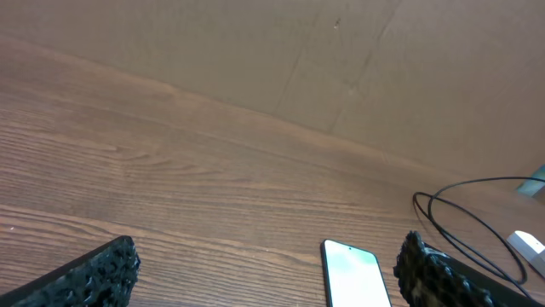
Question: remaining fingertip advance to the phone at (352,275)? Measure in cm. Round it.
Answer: That'd be 15 centimeters.

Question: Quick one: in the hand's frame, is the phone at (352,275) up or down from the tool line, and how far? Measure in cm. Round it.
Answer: It's 19 centimeters down.

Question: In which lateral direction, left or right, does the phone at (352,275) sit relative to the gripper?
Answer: Confirmed: right.

